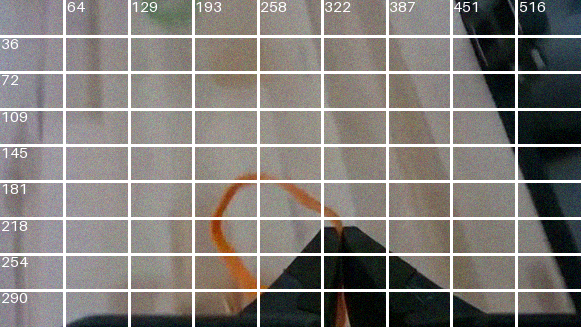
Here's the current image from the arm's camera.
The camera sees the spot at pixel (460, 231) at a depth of 25.7 centimeters.
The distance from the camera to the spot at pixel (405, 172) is 27.2 centimeters.
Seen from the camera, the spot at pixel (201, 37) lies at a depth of 30.8 centimeters.
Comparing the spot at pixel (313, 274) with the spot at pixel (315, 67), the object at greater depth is the spot at pixel (315, 67).
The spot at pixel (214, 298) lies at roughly 23.9 centimeters from the camera.
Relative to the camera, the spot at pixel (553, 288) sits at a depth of 24.5 centimeters.
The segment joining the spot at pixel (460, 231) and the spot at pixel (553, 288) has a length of 7.8 centimeters.
